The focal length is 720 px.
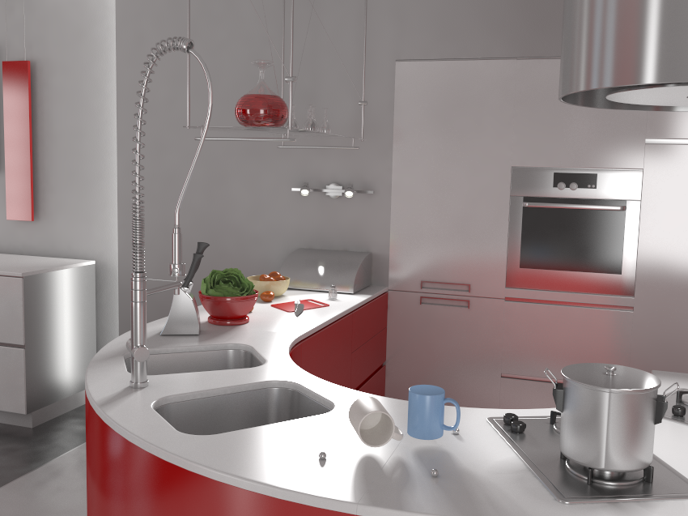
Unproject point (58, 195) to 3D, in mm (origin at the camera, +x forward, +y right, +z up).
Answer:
(4596, -1813, 397)

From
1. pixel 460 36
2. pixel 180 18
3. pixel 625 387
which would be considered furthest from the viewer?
pixel 180 18

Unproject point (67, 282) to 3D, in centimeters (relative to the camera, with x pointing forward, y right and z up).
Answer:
(425, -162, -14)

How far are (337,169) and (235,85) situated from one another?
2.43ft

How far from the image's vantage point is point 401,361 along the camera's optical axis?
376 cm

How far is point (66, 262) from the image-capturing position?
4.37 metres

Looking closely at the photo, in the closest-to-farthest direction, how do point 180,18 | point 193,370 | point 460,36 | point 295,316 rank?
point 193,370 < point 295,316 < point 460,36 < point 180,18

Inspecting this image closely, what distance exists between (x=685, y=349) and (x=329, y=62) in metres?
2.23

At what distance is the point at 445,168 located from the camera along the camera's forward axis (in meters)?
3.58

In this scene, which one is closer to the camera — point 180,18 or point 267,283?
point 267,283

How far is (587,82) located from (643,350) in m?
2.28

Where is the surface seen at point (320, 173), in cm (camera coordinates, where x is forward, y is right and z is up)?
(379, -13, 45)

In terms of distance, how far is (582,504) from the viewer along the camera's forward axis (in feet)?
4.31

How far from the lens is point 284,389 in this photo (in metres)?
2.04

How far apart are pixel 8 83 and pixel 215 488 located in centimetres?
395

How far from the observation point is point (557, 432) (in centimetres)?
166

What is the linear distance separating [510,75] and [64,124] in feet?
9.11

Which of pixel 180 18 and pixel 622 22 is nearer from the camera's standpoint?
pixel 622 22

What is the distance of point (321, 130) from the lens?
11.3ft

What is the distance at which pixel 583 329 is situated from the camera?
3.45 meters

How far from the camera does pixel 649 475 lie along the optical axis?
1.40m

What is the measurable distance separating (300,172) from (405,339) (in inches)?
41.0

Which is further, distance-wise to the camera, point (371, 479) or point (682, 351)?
point (682, 351)
